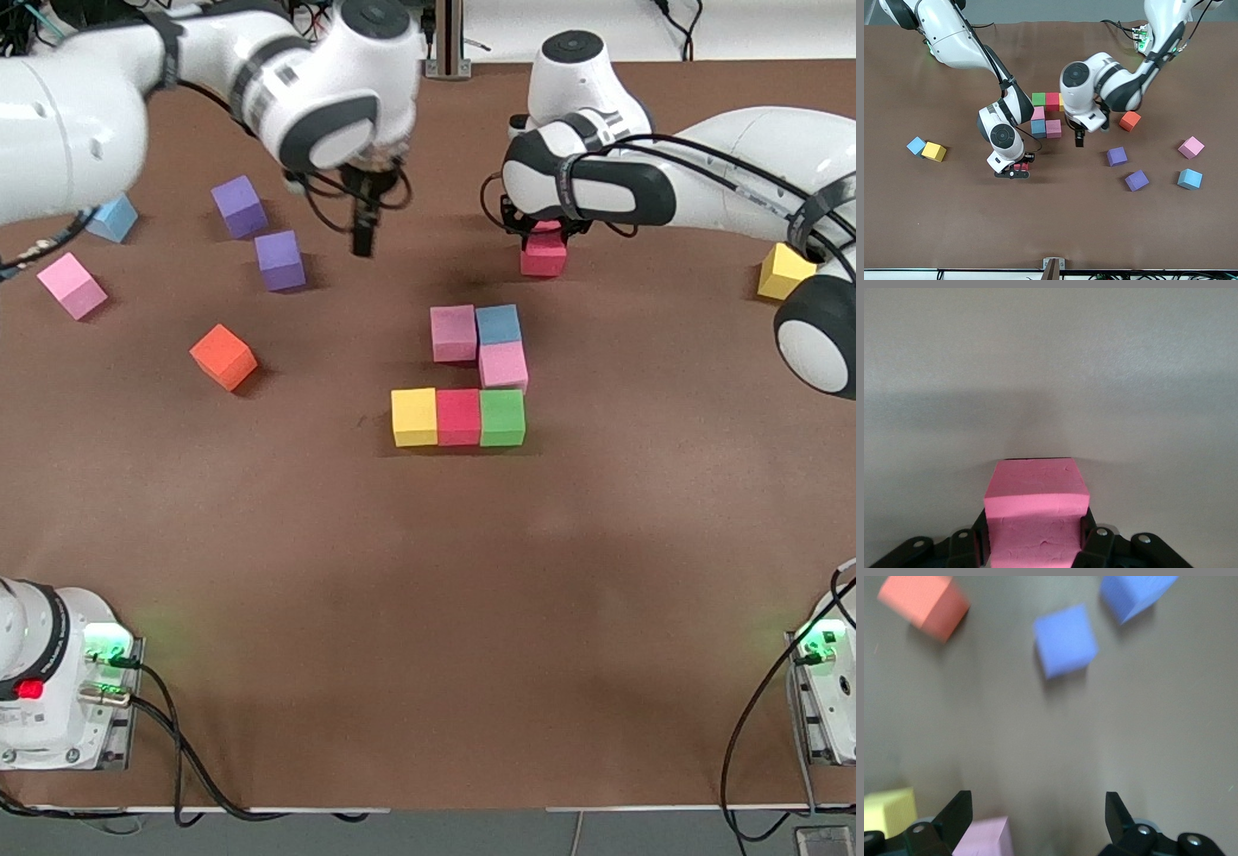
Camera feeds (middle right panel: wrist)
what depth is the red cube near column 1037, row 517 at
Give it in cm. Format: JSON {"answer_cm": 12.5}
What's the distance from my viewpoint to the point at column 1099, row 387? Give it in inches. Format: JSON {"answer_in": 6.8}
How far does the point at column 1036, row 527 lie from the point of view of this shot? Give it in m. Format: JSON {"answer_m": 0.126}
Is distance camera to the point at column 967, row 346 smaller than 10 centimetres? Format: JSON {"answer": false}
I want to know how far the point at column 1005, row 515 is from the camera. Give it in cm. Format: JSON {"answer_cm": 12.3}
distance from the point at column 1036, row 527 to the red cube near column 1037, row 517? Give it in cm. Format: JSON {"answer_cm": 0.6}
